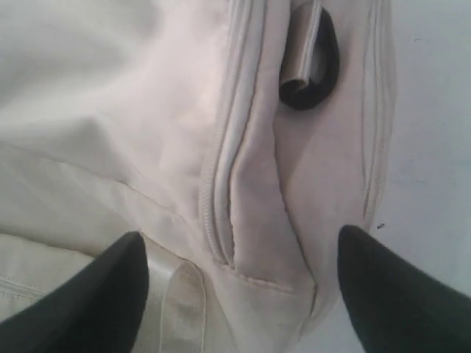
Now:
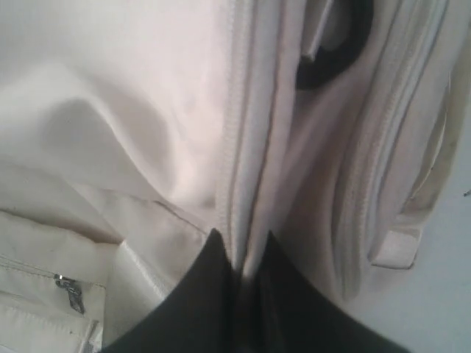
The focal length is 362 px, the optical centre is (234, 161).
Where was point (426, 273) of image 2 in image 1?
hidden
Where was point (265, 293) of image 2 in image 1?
on the gripper
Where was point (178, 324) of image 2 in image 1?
on the gripper
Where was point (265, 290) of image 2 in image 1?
on the gripper
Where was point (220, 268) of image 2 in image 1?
on the gripper
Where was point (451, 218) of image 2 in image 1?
hidden
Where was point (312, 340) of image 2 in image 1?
on the gripper
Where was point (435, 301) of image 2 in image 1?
hidden
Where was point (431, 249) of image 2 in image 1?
hidden
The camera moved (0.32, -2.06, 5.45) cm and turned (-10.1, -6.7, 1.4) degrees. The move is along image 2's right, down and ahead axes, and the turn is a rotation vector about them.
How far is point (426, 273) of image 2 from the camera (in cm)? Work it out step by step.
Same point in image 1: hidden, so can't triangulate
Estimated depth ~ 26.0 cm
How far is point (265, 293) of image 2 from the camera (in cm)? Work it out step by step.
Same point in image 1: it moves with the camera, so can't triangulate
Estimated depth ~ 8.0 cm
